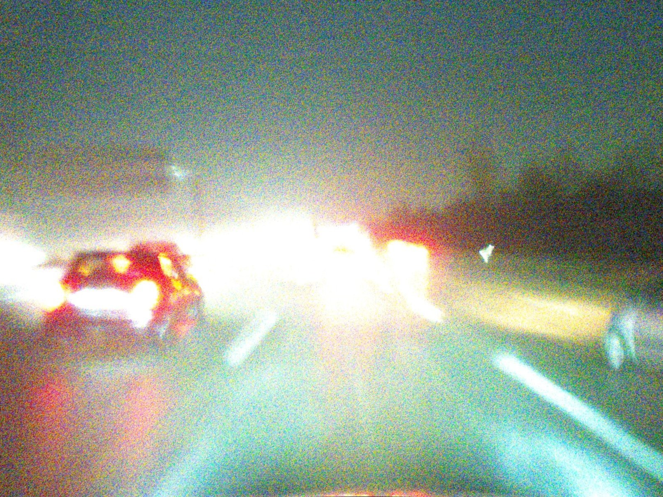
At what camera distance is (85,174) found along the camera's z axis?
57232 millimetres

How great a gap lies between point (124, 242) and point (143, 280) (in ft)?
1.87

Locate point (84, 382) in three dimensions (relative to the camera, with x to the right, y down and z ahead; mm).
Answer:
(-2822, 1469, 7804)

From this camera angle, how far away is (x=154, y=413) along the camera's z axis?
6.28m

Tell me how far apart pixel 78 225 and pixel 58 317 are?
1.07 m

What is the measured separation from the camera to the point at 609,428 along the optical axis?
5.76 metres

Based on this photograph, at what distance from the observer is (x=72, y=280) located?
819 centimetres

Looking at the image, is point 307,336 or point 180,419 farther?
point 307,336

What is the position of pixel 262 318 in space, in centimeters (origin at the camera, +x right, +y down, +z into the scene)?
(-149, 146, 1461)

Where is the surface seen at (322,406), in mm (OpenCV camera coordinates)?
(-89, 1492, 6656)

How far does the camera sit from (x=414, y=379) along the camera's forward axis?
7.88 meters

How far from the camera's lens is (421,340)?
11.1 meters

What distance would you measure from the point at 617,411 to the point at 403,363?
10.5 ft

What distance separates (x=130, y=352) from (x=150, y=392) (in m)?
1.15

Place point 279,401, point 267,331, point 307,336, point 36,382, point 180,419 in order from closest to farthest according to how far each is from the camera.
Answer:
1. point 180,419
2. point 279,401
3. point 36,382
4. point 307,336
5. point 267,331

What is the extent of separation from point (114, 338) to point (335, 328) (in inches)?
216

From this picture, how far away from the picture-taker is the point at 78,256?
8.25 metres

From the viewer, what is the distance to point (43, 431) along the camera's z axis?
18.7ft

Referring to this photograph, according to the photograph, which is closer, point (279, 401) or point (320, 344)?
point (279, 401)

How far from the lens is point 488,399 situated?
6.91 m

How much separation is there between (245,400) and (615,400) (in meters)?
3.80

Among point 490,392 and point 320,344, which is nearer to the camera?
point 490,392

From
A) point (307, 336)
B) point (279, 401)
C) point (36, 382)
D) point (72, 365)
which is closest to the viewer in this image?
point (279, 401)
